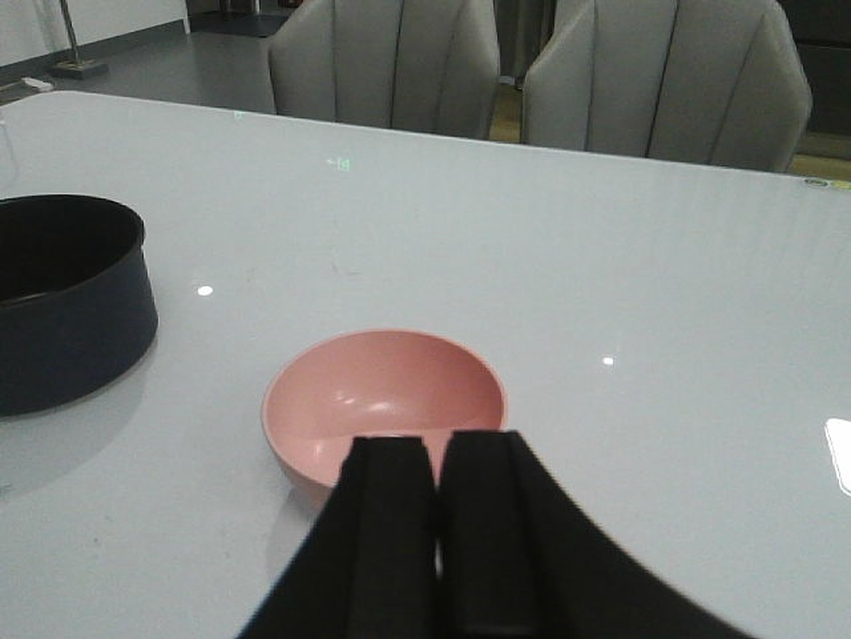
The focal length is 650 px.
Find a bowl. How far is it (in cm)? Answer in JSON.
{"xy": [364, 382], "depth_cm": 40.8}
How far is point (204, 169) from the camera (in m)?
0.79
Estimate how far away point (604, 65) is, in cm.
118.6
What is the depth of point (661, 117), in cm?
120.2
